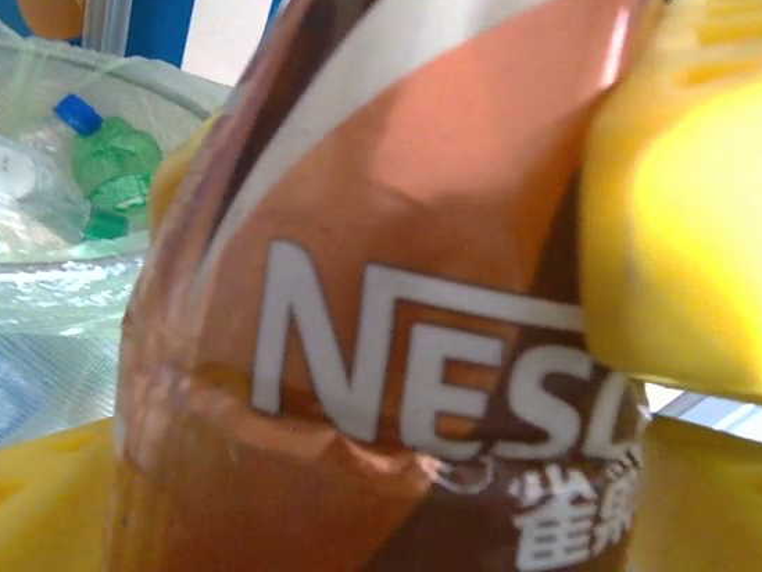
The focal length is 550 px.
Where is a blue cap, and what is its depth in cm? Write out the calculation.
Position in the image: (72, 110)
Opposite edges: (61, 101), (97, 130)
Span in the image = √((97 − 61)² + (130 − 101)²) = 46 px
Physical span ≈ 3.3 cm
Depth = focal length × physical span / span in the image = 550 × 3.3 / 46 = 39.5 cm
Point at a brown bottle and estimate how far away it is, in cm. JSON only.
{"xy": [360, 385], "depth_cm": 5.1}
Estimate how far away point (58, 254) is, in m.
0.229
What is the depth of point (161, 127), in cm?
41.2
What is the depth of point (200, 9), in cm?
72.7
